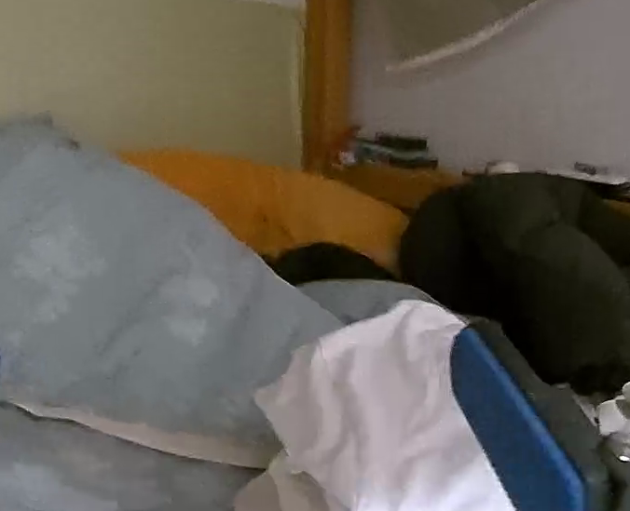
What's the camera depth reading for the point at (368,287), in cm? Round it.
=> About 68 centimeters.
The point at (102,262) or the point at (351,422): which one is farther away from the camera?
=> The point at (102,262).
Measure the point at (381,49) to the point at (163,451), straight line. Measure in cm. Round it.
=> About 87 centimeters.
